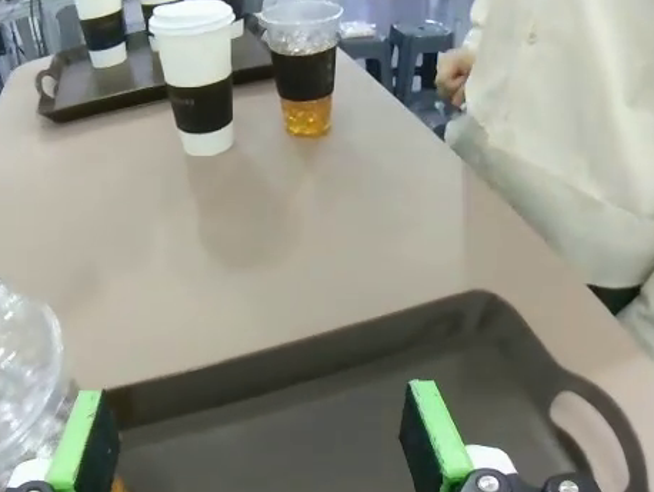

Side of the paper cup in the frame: left.
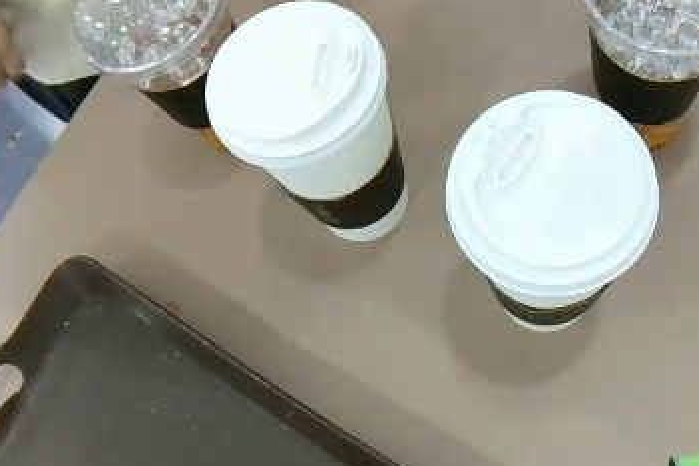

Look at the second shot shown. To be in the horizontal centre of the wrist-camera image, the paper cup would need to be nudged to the left.
